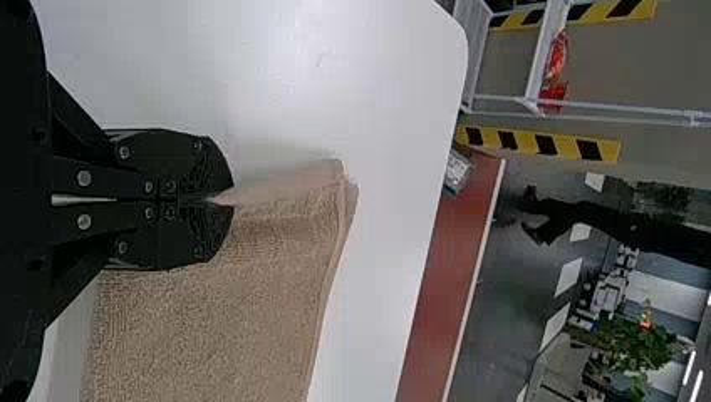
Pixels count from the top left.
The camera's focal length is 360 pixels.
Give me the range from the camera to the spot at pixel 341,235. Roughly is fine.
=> It's 29 cm away.
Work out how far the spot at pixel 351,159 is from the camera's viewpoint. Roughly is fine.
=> 29 cm or so.
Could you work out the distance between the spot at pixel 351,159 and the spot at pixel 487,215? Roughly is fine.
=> Around 266 cm, point to point.
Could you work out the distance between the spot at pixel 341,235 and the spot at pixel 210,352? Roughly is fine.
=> Straight line: 12 cm.
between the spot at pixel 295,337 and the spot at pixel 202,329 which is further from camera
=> The spot at pixel 295,337 is more distant.
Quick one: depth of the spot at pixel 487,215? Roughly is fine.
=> The spot at pixel 487,215 sits about 275 cm away.
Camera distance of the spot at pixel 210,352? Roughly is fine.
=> The depth is 23 cm.
